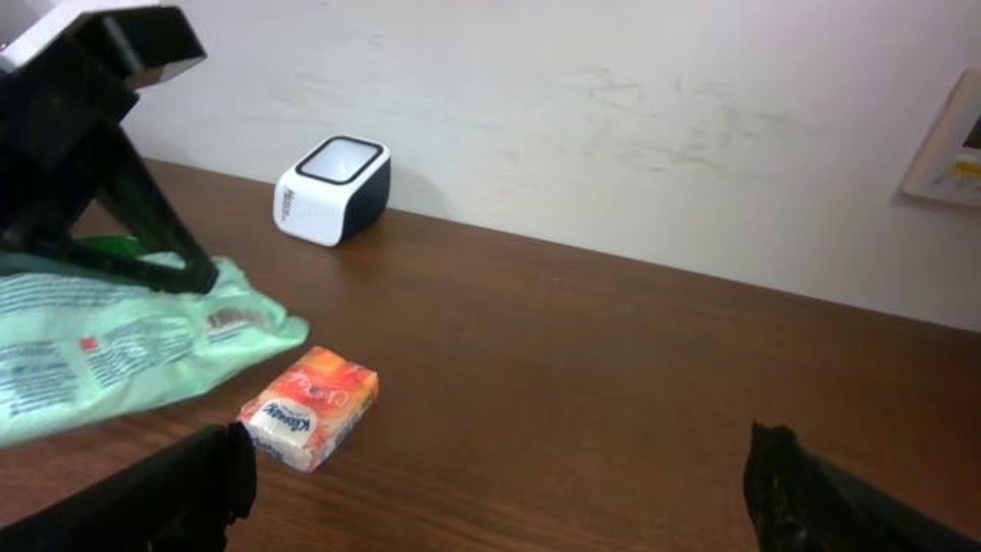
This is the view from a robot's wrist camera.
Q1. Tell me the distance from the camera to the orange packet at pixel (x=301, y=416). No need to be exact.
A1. By my estimate, the orange packet at pixel (x=301, y=416) is 29 centimetres from the camera.

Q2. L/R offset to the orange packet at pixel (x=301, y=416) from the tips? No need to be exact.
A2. The TCP must translate sideways to align with the orange packet at pixel (x=301, y=416), by 11 centimetres to the left.

